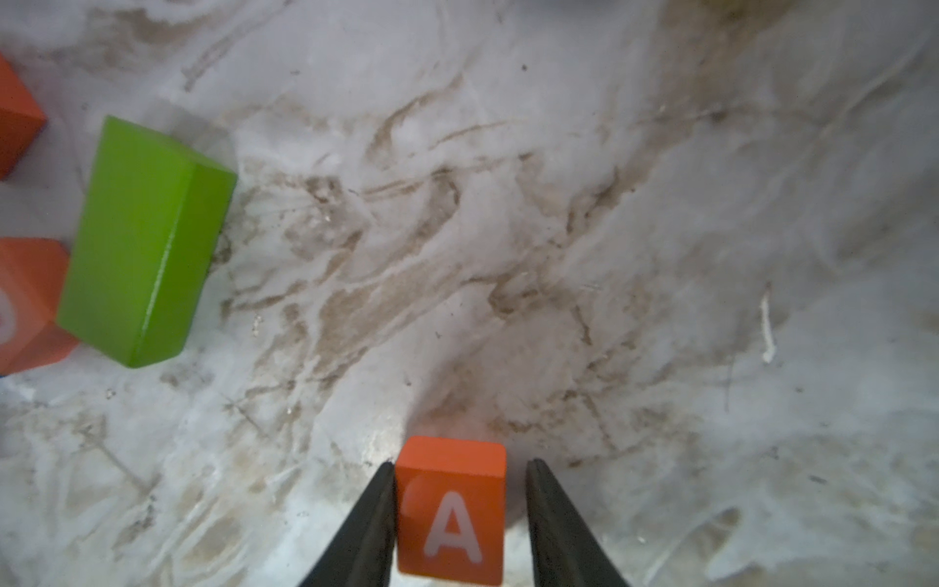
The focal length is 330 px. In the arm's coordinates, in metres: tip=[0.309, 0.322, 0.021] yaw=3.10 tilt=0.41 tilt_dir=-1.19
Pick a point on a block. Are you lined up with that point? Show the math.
Block: at (452, 513)
Spot straight below the gripper: (465, 479)
Error right in the picture ≈ 0.000 m
Error up in the picture ≈ 0.003 m
Picture right, in the arm's axes = (cos(yaw), sin(yaw)) = (cos(3.10), sin(3.10)) = (-0.999, 0.042)
Picture up, in the arm's axes = (-sin(yaw), cos(yaw)) = (-0.042, -0.999)
Move = error right × picture right + error up × picture up = 0.000 × (-0.999, 0.042) + 0.003 × (-0.042, -0.999) = (0.000, -0.003) m
New position = tip + move = (0.309, 0.322) + (0.000, -0.003) = (0.309, 0.319) m
Distance to move = √(0.000² + (-0.003)²) = 0.003 m
Lined up (within 0.02 m)? 0.003 < 0.02, so yes
